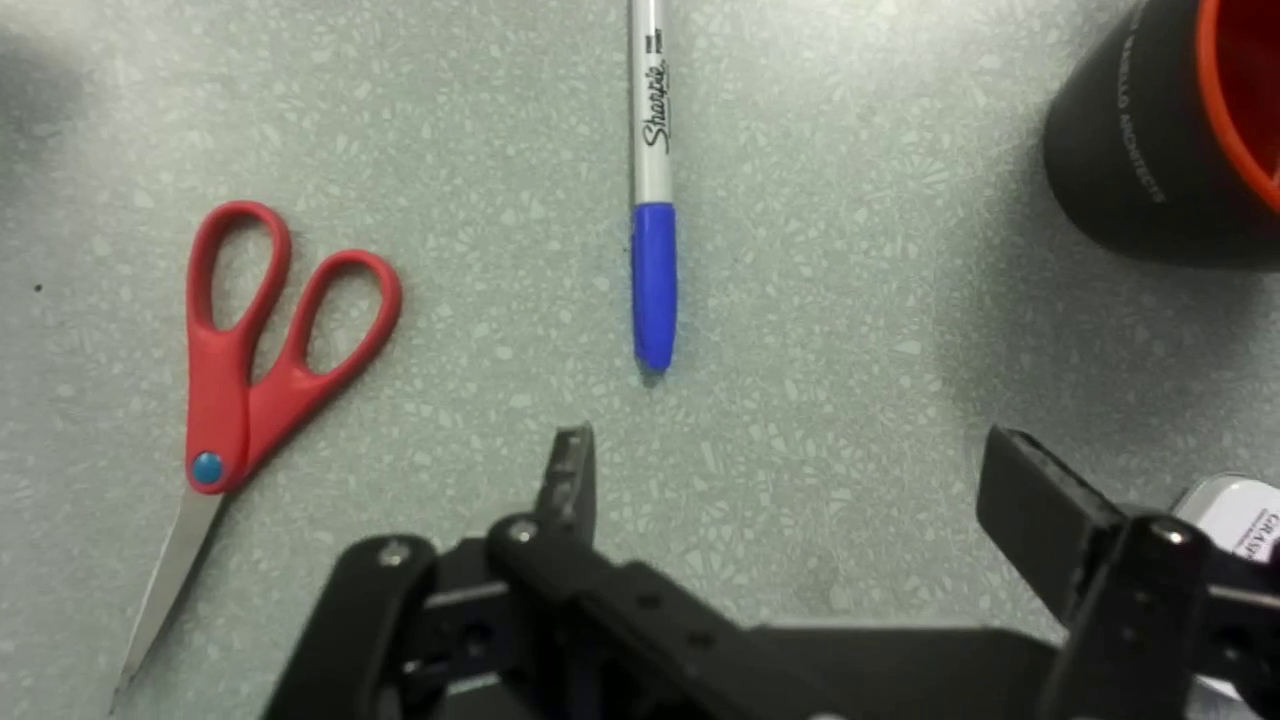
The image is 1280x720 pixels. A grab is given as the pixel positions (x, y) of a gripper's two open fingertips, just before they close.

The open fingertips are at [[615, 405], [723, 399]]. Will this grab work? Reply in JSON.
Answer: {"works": false, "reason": "misses"}

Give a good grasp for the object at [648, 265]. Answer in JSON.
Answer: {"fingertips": [[601, 255], [711, 253]]}

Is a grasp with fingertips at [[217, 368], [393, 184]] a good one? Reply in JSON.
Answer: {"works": false, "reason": "finger_hits_object"}

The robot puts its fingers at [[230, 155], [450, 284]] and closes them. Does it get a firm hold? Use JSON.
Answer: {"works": false, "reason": "slips"}

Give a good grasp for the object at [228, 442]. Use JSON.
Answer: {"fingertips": [[176, 240], [400, 371]]}

